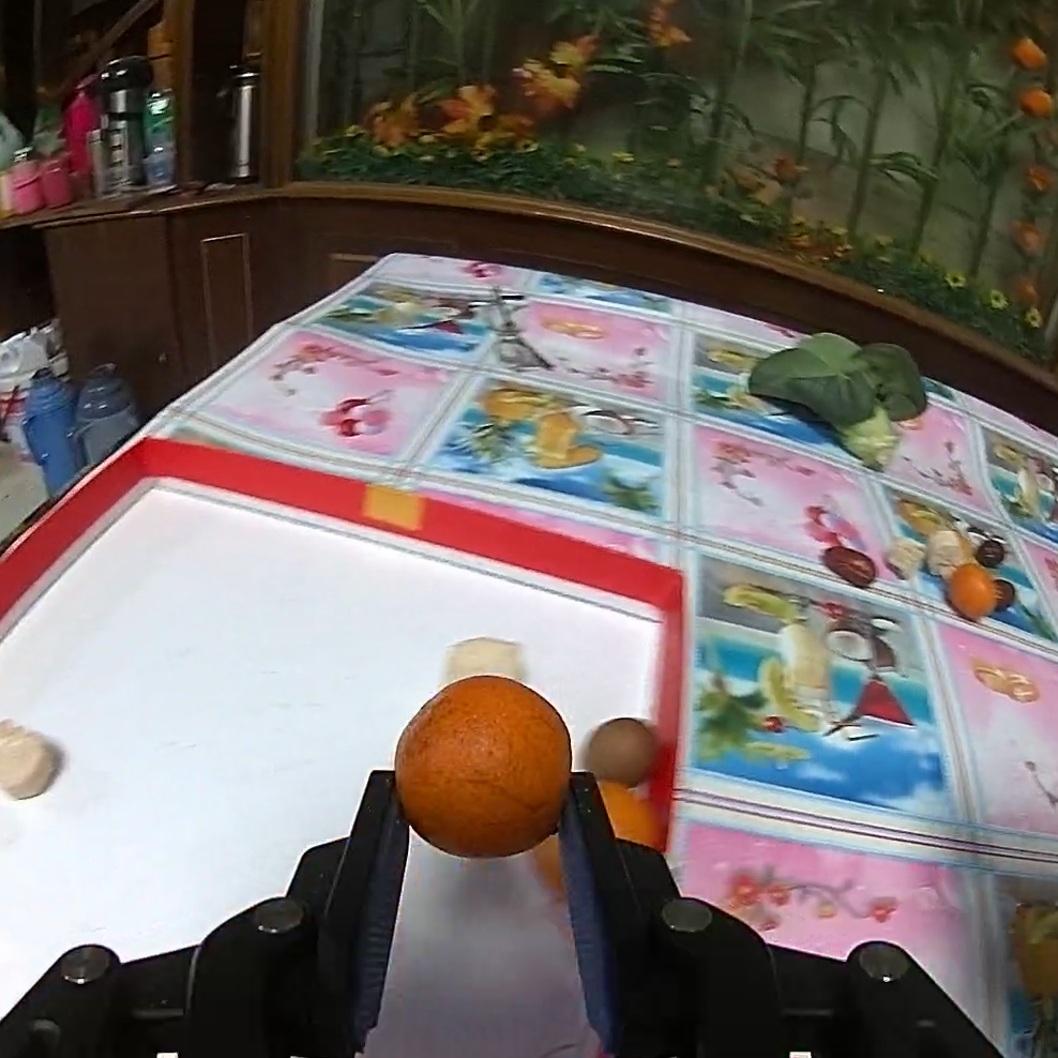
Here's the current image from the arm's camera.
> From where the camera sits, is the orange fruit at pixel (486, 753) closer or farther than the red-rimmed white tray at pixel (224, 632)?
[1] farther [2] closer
2
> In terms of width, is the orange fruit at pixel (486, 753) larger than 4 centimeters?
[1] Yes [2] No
2
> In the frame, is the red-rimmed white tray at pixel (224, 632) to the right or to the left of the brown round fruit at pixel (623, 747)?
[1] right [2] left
2
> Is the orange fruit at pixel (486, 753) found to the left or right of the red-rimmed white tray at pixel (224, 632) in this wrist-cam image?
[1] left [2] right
2
